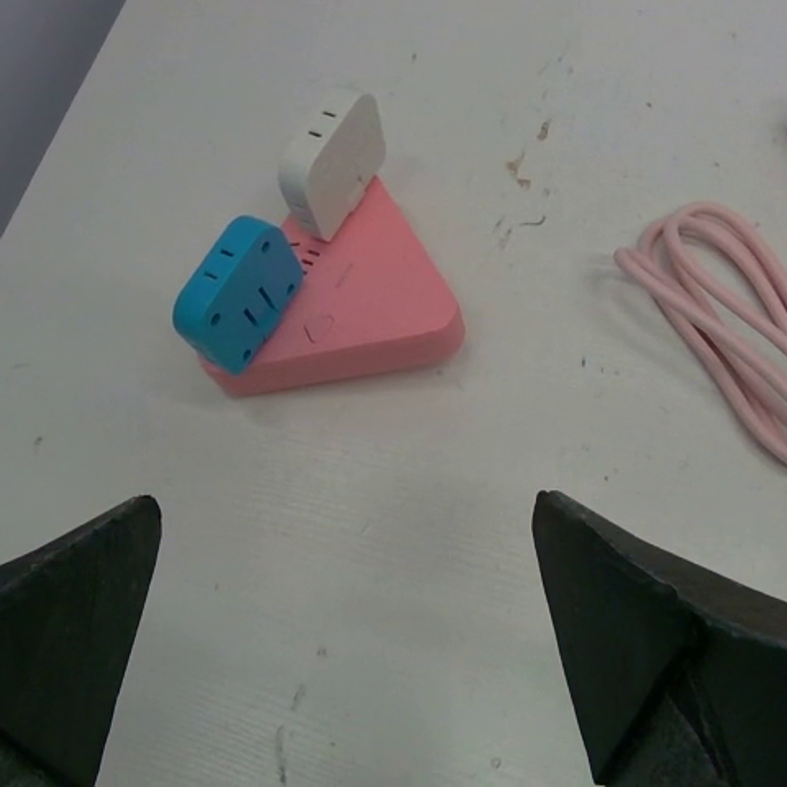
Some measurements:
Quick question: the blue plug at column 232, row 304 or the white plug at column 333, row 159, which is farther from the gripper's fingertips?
the white plug

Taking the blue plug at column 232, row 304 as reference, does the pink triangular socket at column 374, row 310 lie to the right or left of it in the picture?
right

